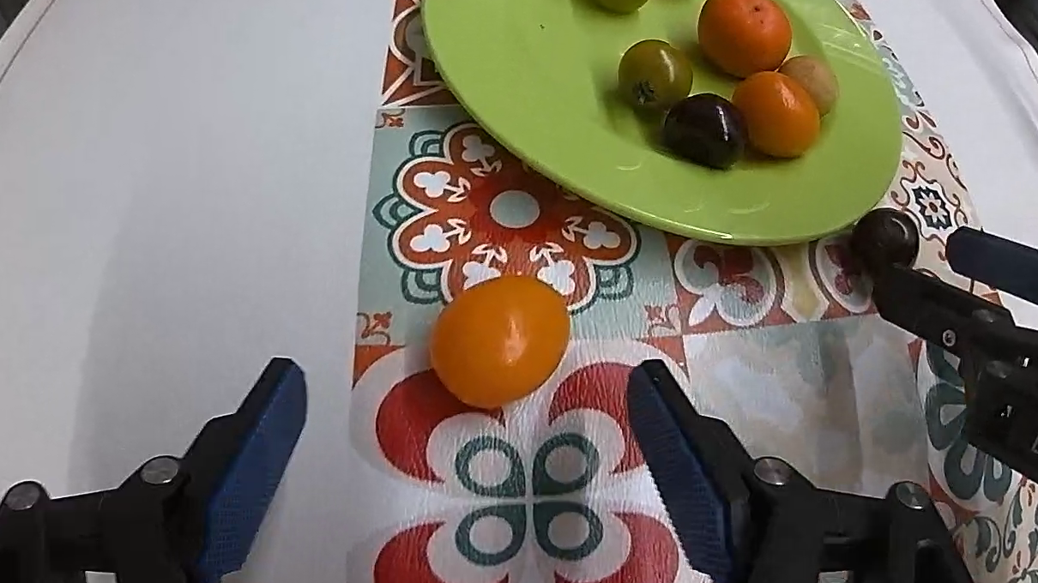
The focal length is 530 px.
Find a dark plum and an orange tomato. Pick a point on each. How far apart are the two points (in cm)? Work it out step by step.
Dark plum: at (886, 237), depth ~ 14.7 cm
Orange tomato: at (499, 343), depth ~ 12.7 cm
Difference across the image ~ 14.6 cm
Depth difference = 14.7 - 12.7 = 2.0 cm
Total distance = sqrt(difference across the image**2 + depth difference**2) = sqrt(14.6**2 + 2.0**2) = 14.7 cm
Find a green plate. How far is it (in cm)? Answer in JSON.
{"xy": [526, 50], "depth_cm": 20.1}
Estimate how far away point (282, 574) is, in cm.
11.9
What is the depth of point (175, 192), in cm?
18.2
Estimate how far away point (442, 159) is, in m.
0.187
